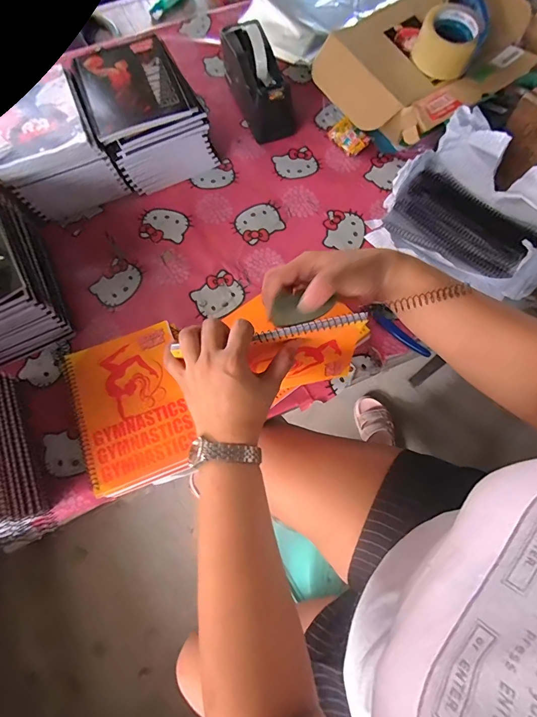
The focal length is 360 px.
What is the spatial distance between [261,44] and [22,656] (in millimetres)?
1561

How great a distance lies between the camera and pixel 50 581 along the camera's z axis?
40.97 inches

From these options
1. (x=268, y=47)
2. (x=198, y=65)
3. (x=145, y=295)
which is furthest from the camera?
(x=198, y=65)

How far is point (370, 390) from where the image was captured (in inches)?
49.11

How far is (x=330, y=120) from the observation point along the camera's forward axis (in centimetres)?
69.5

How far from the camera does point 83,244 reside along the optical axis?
0.60 metres

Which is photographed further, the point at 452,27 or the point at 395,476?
the point at 452,27

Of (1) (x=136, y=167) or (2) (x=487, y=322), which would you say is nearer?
(2) (x=487, y=322)

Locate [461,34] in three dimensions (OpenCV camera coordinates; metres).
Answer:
(0.324, -0.543, 0.600)

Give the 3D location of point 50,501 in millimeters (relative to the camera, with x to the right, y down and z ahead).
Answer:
(-280, 184, 460)

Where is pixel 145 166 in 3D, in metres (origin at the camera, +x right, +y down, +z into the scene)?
(-0.208, -0.325, 0.607)

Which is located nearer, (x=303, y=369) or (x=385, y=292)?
(x=385, y=292)

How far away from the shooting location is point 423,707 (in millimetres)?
194

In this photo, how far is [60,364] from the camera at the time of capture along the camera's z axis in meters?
0.52

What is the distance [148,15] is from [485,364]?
1.80 metres

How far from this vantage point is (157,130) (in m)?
0.57

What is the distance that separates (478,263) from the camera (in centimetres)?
56.7

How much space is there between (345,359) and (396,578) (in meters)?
0.24

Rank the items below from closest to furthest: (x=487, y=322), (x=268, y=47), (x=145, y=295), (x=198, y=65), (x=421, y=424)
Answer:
(x=487, y=322) → (x=145, y=295) → (x=268, y=47) → (x=198, y=65) → (x=421, y=424)

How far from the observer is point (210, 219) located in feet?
2.04

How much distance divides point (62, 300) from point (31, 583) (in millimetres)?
965

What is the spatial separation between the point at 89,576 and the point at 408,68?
4.734ft

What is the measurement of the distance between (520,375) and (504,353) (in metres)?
0.03
